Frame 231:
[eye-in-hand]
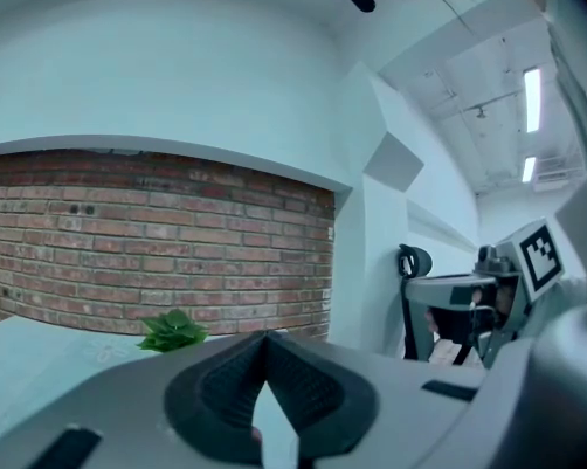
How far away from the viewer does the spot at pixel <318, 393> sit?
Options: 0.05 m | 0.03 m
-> 0.05 m
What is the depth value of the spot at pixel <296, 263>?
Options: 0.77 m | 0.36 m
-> 0.77 m
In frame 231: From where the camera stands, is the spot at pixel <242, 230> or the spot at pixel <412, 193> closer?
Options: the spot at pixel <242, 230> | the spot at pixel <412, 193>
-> the spot at pixel <242, 230>
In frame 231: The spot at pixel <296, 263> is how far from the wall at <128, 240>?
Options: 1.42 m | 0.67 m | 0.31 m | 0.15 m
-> 0.67 m
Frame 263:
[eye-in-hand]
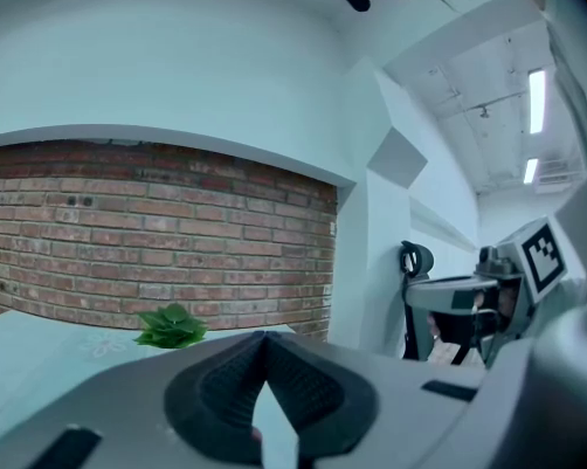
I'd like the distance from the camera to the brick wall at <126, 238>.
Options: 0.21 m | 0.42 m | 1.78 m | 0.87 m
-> 0.42 m
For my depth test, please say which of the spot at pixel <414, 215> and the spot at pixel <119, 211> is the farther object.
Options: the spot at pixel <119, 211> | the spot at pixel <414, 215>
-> the spot at pixel <414, 215>
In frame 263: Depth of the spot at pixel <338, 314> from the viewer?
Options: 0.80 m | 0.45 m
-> 0.80 m
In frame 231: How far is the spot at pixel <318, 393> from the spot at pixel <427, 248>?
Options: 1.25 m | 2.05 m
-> 2.05 m
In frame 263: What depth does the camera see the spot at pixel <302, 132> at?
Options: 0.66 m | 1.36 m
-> 0.66 m
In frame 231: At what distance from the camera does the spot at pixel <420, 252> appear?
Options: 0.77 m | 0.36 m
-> 0.77 m
